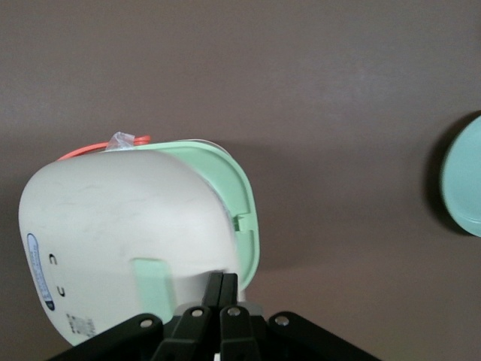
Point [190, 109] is 0.0cm above the table.
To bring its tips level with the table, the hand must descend 26.3cm.
